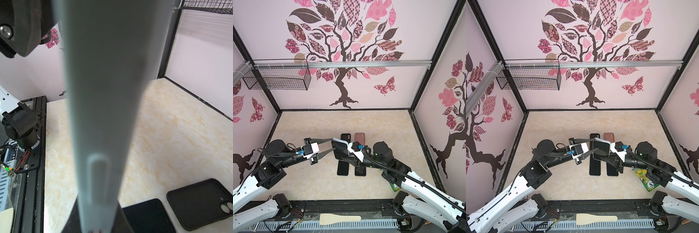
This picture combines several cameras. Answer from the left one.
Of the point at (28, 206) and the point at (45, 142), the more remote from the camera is the point at (45, 142).
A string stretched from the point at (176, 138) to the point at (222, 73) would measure 35.1 centimetres.
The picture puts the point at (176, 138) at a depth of 50.0 centimetres.
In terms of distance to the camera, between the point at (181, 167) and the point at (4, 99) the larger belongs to the point at (181, 167).
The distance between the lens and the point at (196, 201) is 35.7 centimetres.
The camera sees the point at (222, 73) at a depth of 61.6 centimetres.
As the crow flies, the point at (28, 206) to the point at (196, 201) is 39.5 centimetres.
